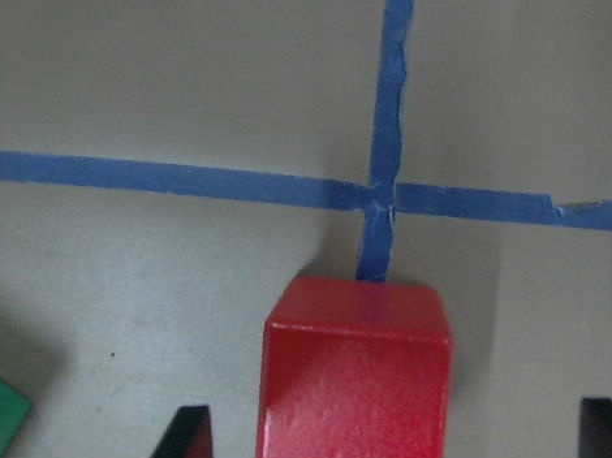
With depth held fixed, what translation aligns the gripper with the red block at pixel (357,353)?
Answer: Roughly 9 millimetres to the left and 19 millimetres up.
